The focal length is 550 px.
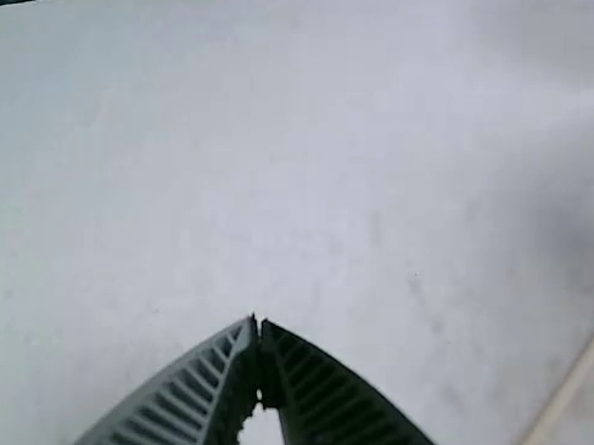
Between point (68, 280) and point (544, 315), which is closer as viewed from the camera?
point (544, 315)

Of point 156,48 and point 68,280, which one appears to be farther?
point 156,48

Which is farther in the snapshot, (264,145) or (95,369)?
(264,145)

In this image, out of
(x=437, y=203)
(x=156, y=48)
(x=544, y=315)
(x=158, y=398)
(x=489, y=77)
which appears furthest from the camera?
(x=156, y=48)

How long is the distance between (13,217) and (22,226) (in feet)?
0.043

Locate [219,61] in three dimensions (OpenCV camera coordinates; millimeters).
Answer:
(-55, -115, 393)

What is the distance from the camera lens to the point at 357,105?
32.9 centimetres

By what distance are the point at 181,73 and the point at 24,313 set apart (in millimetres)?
197

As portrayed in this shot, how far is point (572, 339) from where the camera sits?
214mm

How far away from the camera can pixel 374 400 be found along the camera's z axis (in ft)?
0.322

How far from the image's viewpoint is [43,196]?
34.6cm

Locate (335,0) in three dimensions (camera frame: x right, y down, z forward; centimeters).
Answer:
(2.8, -16.3, 40.8)

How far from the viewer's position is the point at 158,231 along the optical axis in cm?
30.3

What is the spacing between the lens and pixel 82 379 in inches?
10.05

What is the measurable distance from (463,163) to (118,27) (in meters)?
0.323

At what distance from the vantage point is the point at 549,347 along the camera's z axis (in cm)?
21.4

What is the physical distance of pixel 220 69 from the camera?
1.267ft

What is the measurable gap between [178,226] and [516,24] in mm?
237

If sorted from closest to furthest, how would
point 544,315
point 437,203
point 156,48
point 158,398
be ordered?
1. point 158,398
2. point 544,315
3. point 437,203
4. point 156,48

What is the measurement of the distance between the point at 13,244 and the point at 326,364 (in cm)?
27.5

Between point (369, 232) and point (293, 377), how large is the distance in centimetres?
16.4

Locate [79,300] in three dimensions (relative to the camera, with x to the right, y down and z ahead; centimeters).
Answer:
(-11.3, 4.1, 28.5)

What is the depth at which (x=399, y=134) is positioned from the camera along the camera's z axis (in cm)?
30.5
